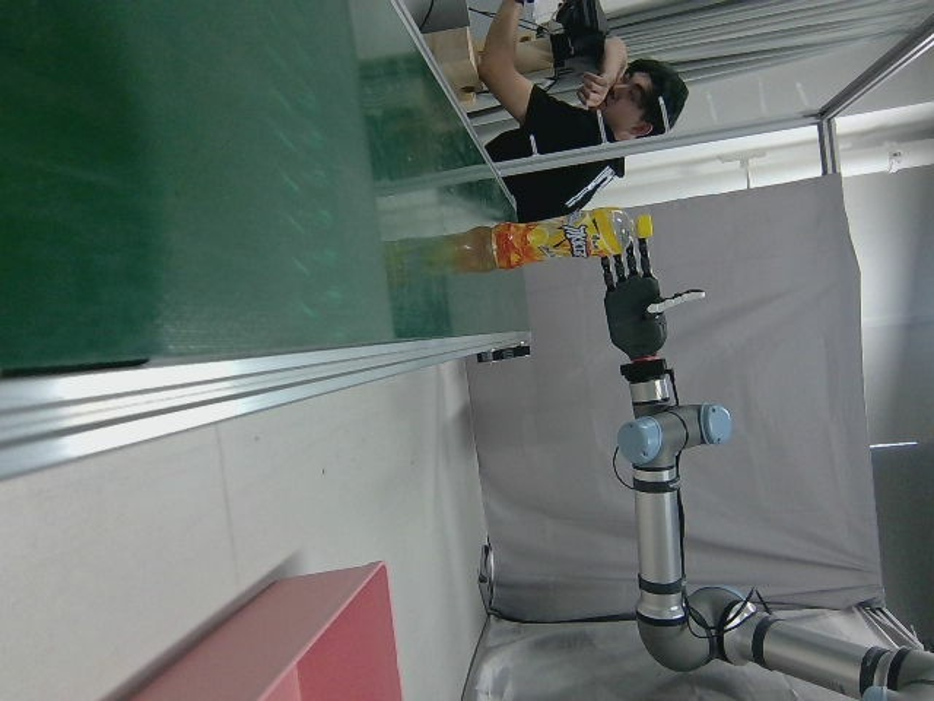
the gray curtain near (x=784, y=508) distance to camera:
1.608 meters
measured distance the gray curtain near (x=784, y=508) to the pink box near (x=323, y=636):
1.317 meters
